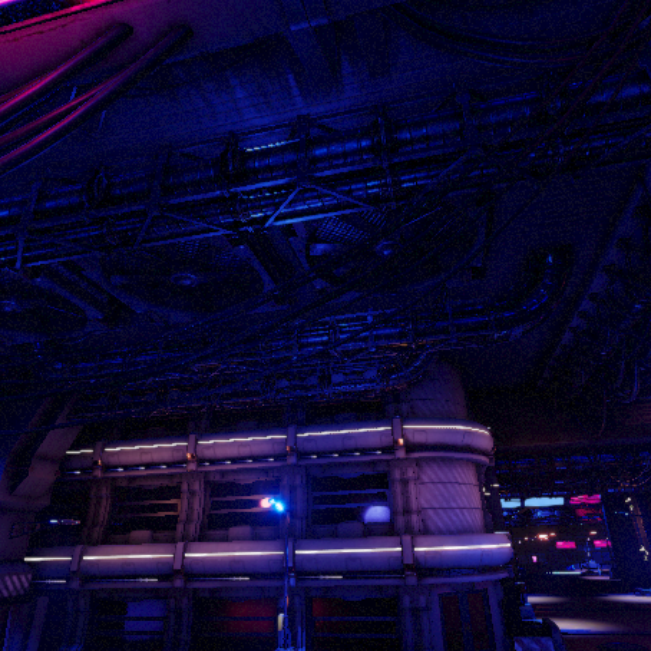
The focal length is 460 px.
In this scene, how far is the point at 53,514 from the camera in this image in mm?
24033

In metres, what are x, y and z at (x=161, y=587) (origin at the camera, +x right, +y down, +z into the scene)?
(-7.00, 11.15, 20.35)

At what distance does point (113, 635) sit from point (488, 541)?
1671 centimetres

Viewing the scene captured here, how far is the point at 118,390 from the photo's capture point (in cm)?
2180

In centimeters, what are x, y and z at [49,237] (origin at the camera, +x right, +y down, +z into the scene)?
(-481, -156, 809)

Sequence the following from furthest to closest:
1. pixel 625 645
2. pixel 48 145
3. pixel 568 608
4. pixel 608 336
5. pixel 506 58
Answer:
pixel 568 608 → pixel 625 645 → pixel 608 336 → pixel 506 58 → pixel 48 145

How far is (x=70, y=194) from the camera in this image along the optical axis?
8176mm

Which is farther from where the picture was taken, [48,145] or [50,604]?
[50,604]

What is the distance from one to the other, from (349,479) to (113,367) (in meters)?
11.1

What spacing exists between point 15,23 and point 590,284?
1705 centimetres

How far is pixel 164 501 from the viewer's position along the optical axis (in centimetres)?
2275

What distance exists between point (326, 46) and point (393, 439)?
16057mm

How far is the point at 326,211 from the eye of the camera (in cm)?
766

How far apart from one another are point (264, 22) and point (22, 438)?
2271 centimetres

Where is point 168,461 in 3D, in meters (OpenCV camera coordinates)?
(-7.50, 6.44, 22.53)

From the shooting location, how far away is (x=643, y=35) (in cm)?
381

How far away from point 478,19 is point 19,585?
26.1m

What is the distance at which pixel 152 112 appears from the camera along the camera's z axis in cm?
951

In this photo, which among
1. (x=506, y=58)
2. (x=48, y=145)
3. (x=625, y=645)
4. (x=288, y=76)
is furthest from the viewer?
(x=625, y=645)

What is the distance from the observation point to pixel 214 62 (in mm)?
8485

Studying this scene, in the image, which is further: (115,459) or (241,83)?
(115,459)

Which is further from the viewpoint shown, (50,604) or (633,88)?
(50,604)

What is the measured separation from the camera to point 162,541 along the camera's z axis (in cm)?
2184
